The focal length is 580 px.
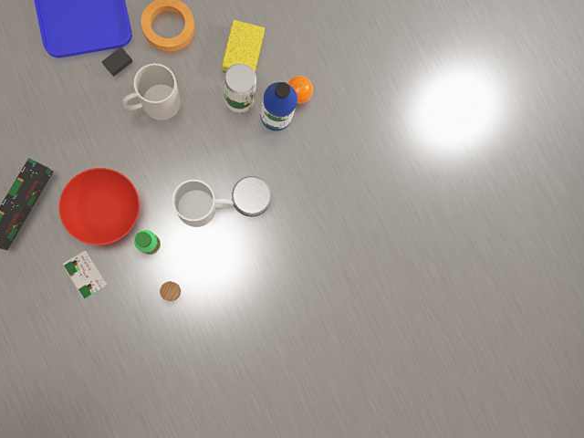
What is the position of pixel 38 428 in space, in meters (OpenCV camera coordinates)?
(-0.504, 0.417, 1.148)

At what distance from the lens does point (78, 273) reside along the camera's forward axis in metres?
1.20

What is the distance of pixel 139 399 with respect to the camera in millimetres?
1176

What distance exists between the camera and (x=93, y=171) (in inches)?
46.24

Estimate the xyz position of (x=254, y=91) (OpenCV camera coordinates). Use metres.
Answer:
(-0.079, -0.265, 1.200)

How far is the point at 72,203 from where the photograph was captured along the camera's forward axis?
1.19 meters

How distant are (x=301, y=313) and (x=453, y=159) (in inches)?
19.51

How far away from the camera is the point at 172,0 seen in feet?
4.19

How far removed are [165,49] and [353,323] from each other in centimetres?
73.0

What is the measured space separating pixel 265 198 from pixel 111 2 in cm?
56.1

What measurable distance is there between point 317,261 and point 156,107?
18.42 inches

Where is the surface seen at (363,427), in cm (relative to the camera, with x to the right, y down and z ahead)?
(15.1, 44.1, 121.5)

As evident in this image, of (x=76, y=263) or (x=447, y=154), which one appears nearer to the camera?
(x=76, y=263)

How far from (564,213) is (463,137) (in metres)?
0.29

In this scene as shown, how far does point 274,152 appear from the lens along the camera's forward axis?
4.194 ft

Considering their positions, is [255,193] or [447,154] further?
[447,154]

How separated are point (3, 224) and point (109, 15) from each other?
507mm

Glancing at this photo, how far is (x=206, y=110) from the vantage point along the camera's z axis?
4.185 feet

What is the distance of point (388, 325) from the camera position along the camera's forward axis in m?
1.25

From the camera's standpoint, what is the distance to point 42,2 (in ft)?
4.16
